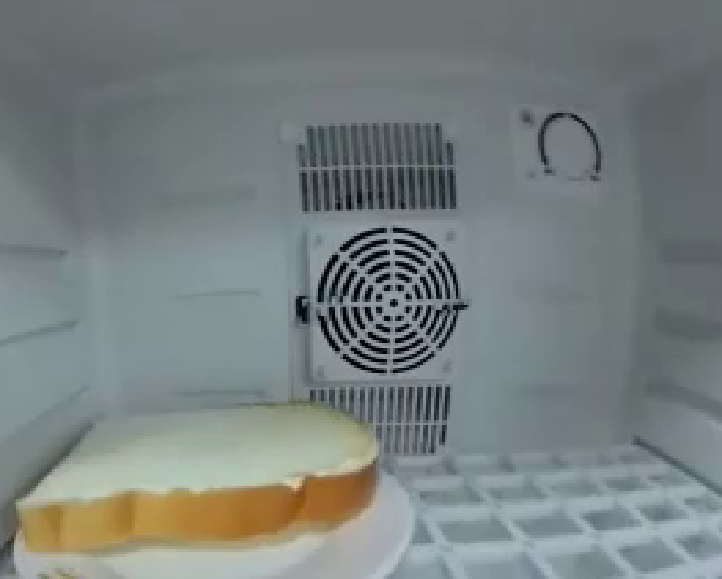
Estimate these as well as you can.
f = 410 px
Can you tell how far the surface at (242, 278) is from the camera? around 23.4 cm
Can you tell how far the surface at (270, 448) is from the camera? around 15.6 cm
Can you tell how far the surface at (295, 319) is from the camera? around 24.1 cm
Can you tell how far the surface at (292, 465) is from the camera? around 14.2 cm
